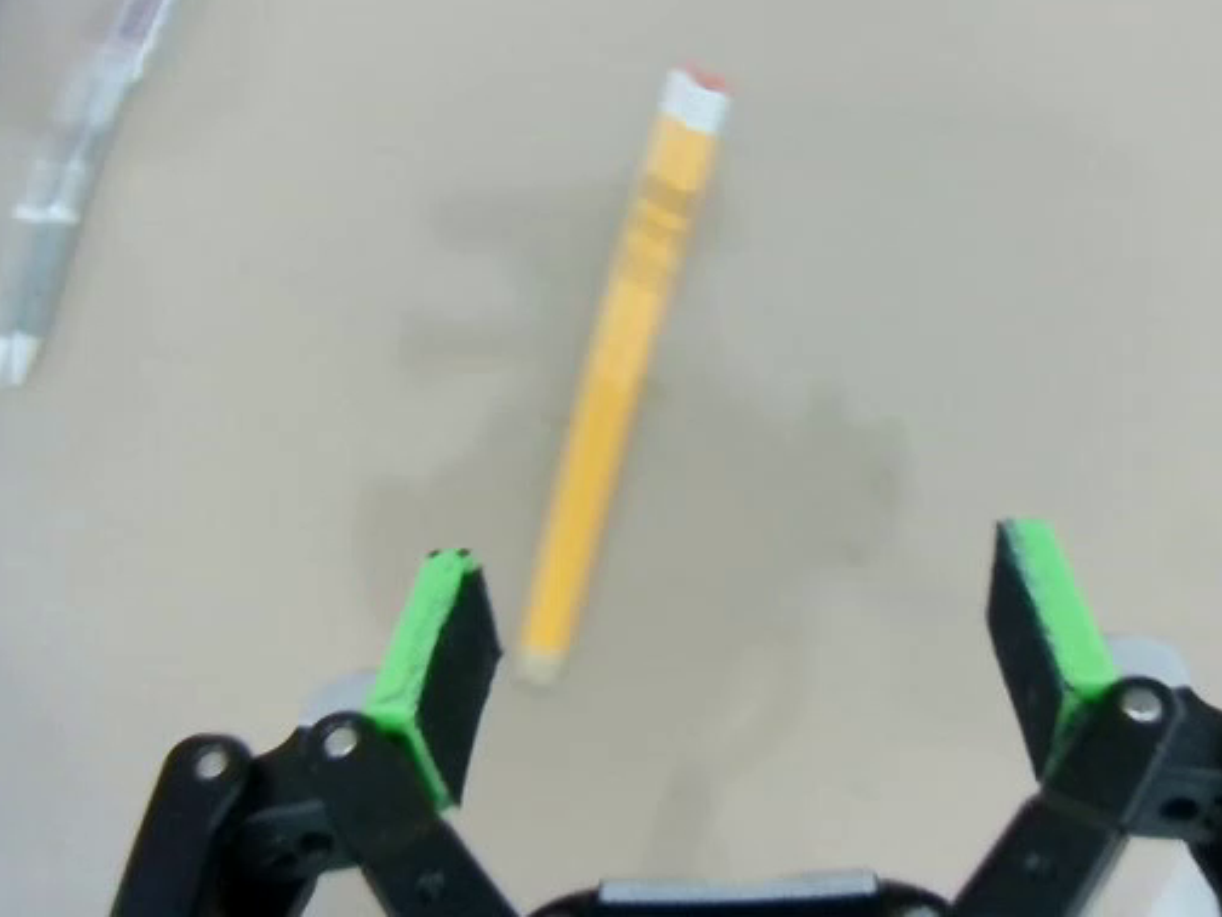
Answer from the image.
Judging by the image, which way, down or up, should the silver pen at (86, 151) go to reach the yellow pencil at (621, 357)? Down.
Horizontal direction for moving the silver pen at (86, 151) to the yellow pencil at (621, 357)? (left/right) Right.
Based on the photo, is the yellow pencil at (621, 357) too wide to grip with fingers that open to 4 centimetres? Nope.
